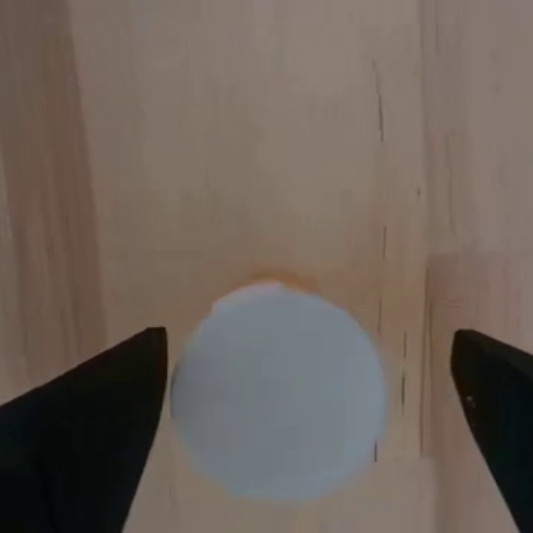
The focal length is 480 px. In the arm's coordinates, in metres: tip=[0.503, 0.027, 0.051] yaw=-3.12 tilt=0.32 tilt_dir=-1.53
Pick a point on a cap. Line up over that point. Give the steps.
Cap: at (277, 393)
Spot straight below the gripper: (321, 355)
Gap right in the image ≈ -0.009 m
Gap up in the image ≈ -0.005 m
Image right, in the arm's axes = (cos(yaw), sin(yaw)) = (cos(-3.12), sin(-3.12)) = (-1.000, -0.022)
Image up, in the arm's axes = (-sin(yaw), cos(yaw)) = (0.022, -1.000)
Move = gap right * image right + gap up * image up = -0.009 * (-1.000, -0.022) + (-0.005) * (0.022, -1.000) = (0.009, 0.005) m
Target = tip + move = (0.503, 0.027) + (0.009, 0.005) = (0.512, 0.032) m
Distance to move = sqrt(0.009^2 + 0.005^2) = 0.010 m
Lined up before the move (within 0.02 m)? 0.010 < 0.02, so yes
